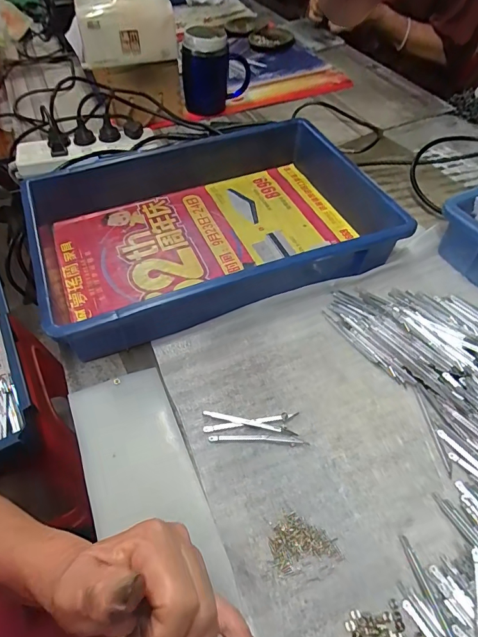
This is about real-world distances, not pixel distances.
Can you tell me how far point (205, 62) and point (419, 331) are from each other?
578 millimetres

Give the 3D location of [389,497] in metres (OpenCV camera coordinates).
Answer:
(0.133, 0.160, 0.347)

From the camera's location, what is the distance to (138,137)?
0.665 meters

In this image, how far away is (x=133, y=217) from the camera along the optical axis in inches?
22.40

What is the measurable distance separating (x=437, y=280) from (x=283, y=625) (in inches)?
16.64

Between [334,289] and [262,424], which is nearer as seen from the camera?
[262,424]

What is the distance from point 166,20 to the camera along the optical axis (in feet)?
2.030

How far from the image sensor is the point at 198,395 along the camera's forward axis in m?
0.406

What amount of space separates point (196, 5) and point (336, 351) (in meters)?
1.056

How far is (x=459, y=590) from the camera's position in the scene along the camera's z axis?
0.966 feet

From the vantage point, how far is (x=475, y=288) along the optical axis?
19.69 inches

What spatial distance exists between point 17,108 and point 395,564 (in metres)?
0.944

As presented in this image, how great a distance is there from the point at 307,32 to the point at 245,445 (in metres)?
0.950

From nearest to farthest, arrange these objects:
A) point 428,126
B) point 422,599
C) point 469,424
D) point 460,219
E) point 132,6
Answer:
point 422,599 < point 469,424 < point 460,219 < point 132,6 < point 428,126

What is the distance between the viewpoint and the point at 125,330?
0.396m

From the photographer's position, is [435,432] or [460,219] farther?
[460,219]

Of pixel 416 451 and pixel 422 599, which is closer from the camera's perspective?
pixel 422 599

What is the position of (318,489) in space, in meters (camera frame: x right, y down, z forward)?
(0.072, 0.154, 0.350)

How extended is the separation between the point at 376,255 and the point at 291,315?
0.412 feet

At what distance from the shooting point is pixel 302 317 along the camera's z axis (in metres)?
0.472

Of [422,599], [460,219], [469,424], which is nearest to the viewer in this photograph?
[422,599]

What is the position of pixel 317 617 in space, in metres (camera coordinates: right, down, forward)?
(0.059, 0.226, 0.290)

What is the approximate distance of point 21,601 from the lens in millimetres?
237
